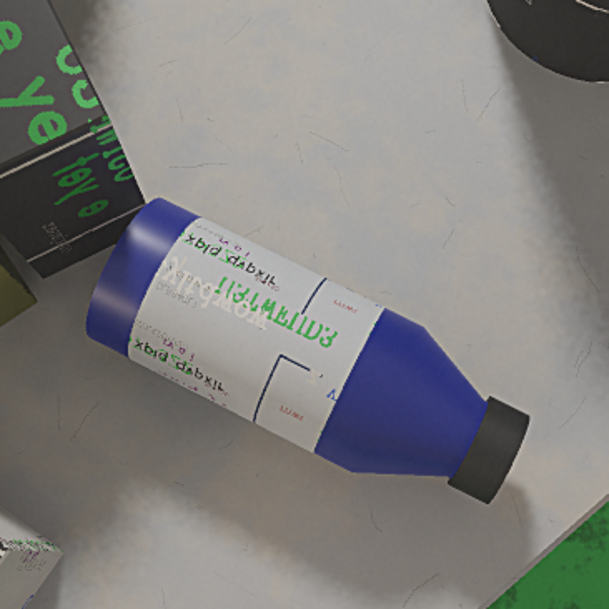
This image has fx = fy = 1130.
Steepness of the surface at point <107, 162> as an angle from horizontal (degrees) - 90 deg
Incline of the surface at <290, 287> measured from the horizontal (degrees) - 34 deg
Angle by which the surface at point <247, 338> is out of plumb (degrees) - 75 deg
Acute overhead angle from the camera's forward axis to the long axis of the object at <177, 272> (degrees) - 64 deg
